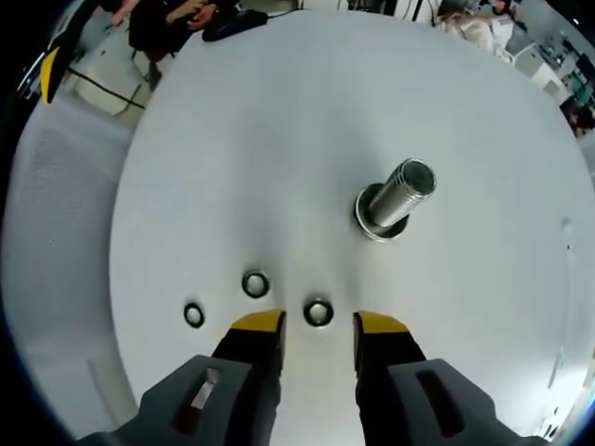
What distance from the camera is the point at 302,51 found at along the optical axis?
18.9 centimetres

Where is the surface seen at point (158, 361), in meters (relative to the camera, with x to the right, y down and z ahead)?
(-0.117, 0.114, 0.118)

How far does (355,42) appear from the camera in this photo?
192 millimetres

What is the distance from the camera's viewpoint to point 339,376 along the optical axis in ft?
0.362

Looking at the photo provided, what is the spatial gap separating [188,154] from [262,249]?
0.107 m

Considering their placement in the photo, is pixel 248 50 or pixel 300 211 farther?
pixel 248 50

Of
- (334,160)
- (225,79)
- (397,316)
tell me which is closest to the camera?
(397,316)

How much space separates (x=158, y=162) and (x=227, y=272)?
12.5 centimetres

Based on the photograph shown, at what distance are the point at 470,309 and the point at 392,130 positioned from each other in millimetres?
159

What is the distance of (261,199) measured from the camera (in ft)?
0.471

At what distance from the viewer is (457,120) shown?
15.3 cm

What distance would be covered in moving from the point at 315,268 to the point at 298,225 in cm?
3.0

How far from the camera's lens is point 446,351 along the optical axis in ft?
0.347

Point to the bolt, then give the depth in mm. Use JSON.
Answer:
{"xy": [397, 200], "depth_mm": 85}

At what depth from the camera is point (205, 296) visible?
130 mm

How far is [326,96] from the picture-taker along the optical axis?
0.165m

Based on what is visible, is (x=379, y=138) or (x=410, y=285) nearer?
(x=410, y=285)

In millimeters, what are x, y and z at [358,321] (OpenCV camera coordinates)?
(28, 46, 89)
